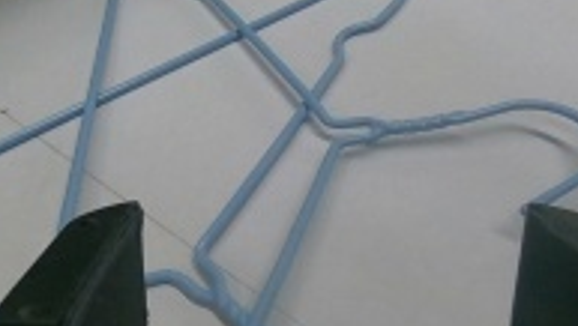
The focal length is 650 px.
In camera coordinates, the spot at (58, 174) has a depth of 25.4cm.
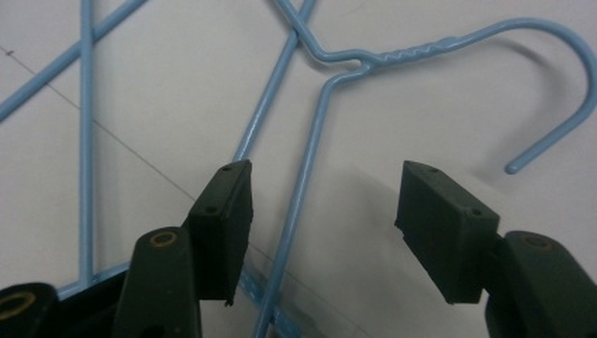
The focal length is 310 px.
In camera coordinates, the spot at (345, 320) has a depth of 11.5cm.
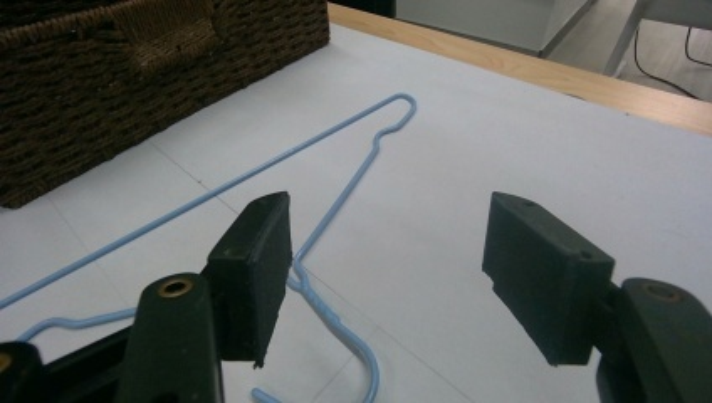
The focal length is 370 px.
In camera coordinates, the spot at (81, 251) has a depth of 26.1cm.
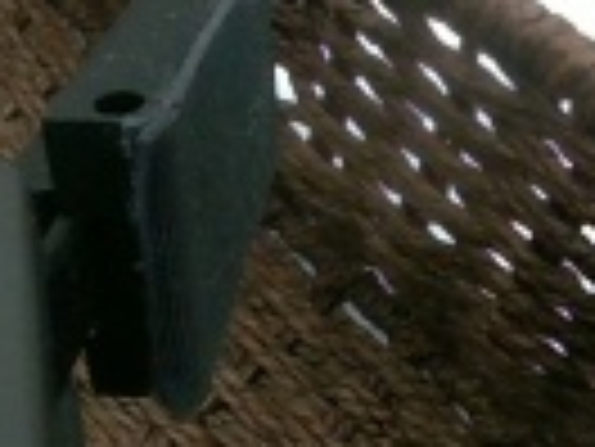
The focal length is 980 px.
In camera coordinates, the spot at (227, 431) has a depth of 22.7cm.
